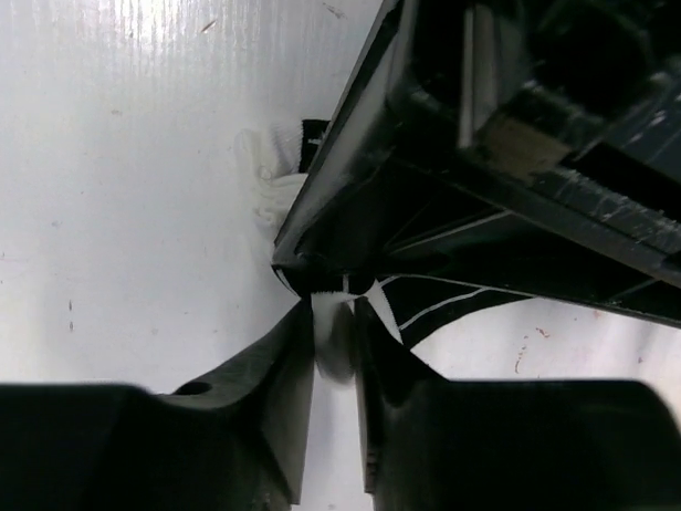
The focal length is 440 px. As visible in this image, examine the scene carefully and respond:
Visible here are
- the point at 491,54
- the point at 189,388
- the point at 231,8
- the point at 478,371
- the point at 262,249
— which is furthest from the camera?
the point at 478,371

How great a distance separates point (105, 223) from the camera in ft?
0.48

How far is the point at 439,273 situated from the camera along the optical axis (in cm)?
11.1

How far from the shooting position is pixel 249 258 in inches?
6.20

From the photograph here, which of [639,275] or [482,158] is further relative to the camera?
[639,275]

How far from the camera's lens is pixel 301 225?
10.1 cm

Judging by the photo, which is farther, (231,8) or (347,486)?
(347,486)

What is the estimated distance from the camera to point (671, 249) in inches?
2.52

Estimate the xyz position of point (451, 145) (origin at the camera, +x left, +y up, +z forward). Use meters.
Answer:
(-0.014, 0.014, 0.055)

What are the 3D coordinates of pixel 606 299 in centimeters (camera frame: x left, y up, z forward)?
(-5.4, -0.9, 8.7)

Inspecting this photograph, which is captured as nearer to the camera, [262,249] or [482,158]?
[482,158]

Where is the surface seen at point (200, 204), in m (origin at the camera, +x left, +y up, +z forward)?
(0.048, 0.018, 0.149)

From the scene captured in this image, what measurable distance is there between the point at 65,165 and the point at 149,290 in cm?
4.8

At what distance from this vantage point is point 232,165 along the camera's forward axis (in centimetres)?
14.7

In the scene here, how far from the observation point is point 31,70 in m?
0.13

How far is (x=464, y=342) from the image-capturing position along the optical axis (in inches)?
7.32

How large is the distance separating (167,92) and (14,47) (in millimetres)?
42

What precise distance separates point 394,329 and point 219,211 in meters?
0.08

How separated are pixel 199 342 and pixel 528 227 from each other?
0.12 metres

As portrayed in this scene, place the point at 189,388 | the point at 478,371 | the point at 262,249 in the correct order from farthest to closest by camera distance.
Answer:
the point at 478,371 → the point at 262,249 → the point at 189,388

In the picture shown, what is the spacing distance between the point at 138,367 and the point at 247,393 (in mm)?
110

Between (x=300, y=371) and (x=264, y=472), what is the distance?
0.145ft

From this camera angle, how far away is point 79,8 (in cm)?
12.6
